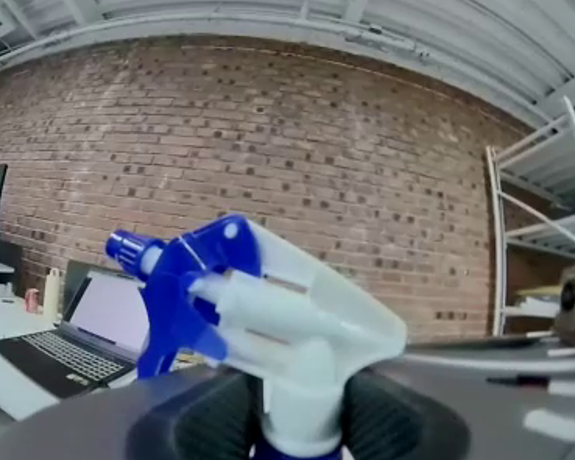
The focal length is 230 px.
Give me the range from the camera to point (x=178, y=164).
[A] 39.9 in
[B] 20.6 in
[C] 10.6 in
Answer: A
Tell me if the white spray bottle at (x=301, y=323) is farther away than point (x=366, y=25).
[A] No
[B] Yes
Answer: A
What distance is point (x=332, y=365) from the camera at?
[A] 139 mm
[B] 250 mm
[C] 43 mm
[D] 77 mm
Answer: D
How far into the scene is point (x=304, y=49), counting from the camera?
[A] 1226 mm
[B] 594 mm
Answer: A
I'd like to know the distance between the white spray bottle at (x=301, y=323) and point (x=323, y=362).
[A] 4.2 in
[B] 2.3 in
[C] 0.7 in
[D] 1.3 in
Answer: C
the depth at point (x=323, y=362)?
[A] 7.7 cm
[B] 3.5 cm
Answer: A
